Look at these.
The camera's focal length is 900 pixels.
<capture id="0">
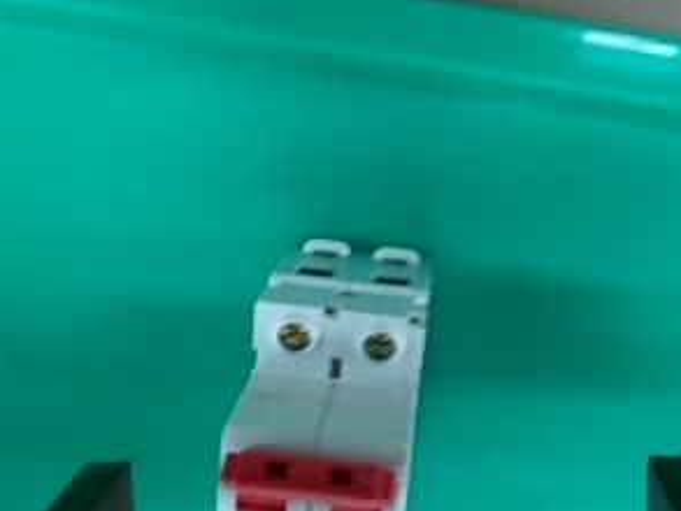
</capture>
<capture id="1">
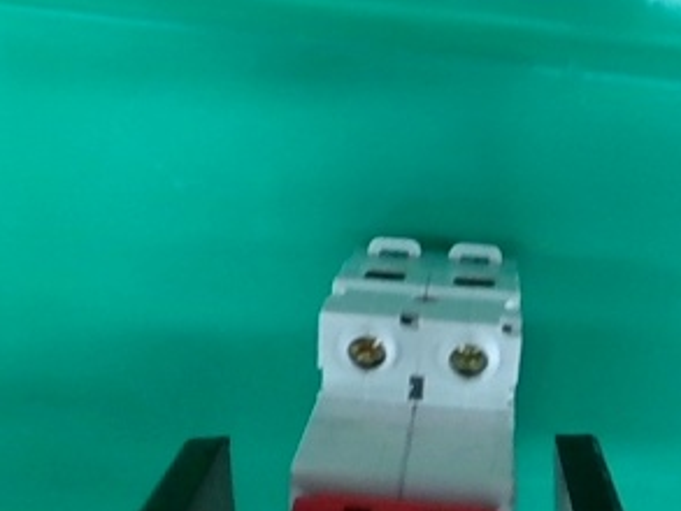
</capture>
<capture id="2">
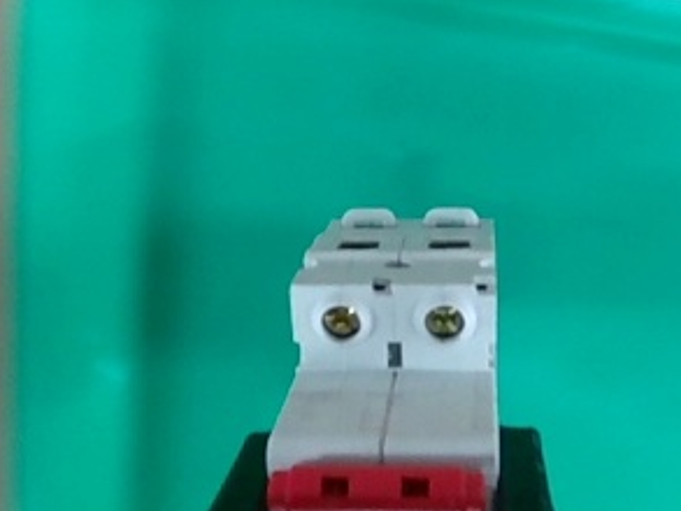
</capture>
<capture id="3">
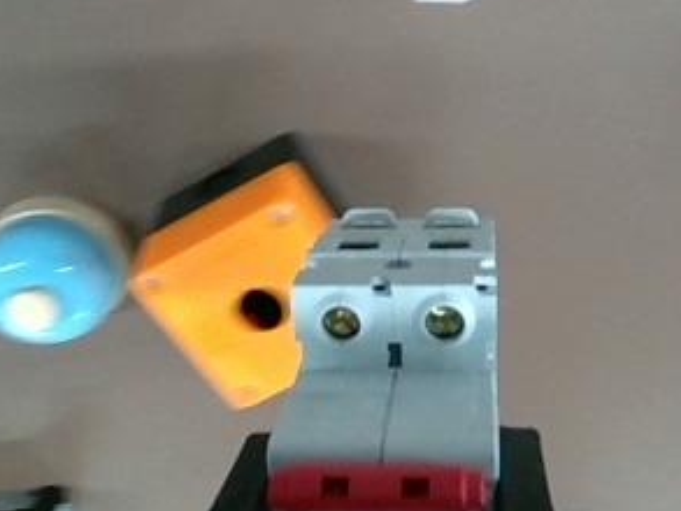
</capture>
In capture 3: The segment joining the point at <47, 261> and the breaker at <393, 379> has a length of 26.8 centimetres.
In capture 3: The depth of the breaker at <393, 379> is 15.8 centimetres.
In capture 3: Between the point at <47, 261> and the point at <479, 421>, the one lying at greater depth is the point at <47, 261>.
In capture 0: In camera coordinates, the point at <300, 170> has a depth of 22.6 centimetres.
